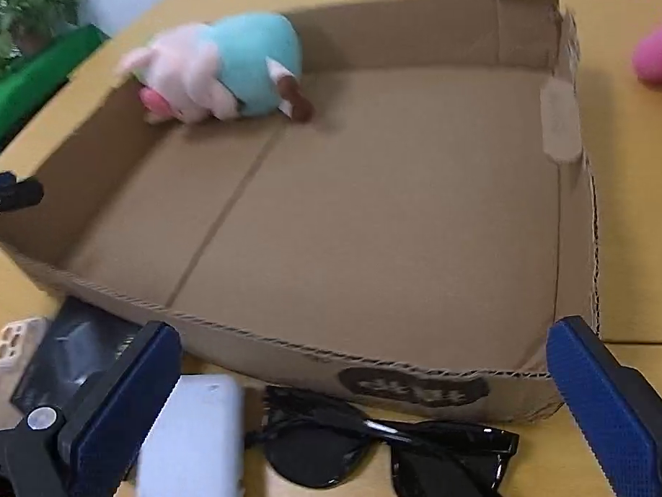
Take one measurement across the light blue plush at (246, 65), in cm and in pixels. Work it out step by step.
True span: about 8.3 cm
Opposite edges: (217, 76), (300, 47)
Span in the image = sqrt((300 - 217)^2 + (76 - 47)^2) = 88 px
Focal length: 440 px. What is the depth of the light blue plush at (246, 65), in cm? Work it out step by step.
Distance from the camera = focal length * true span / span in the image = 440 * 8.3 / 88 = 41.5 cm
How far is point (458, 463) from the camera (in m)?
0.184
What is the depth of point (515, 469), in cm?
18.3
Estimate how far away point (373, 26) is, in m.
0.432
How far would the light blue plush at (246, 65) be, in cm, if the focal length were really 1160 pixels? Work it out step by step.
Distance from the camera = focal length * true span / span in the image = 1160 * 8.3 / 88 = 109.4 cm
